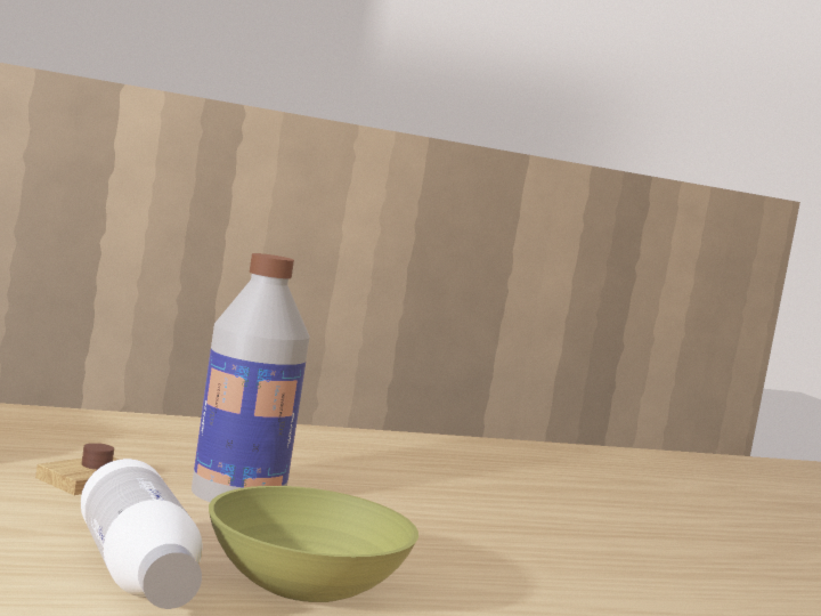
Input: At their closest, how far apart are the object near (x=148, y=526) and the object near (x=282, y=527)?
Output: 1.1 centimetres
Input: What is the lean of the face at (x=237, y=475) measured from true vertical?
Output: 0 degrees
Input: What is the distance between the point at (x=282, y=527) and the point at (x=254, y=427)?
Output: 9.7 centimetres
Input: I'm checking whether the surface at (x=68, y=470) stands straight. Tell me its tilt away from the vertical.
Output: 89 degrees
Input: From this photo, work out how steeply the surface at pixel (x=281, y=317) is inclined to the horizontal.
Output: 59 degrees
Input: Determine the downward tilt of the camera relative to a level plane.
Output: 7 degrees
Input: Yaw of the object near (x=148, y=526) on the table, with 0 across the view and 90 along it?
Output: 65 degrees
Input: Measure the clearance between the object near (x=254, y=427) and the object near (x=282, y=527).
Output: 7.2 centimetres
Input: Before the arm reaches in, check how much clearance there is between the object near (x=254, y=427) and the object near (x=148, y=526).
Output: 9.0 centimetres
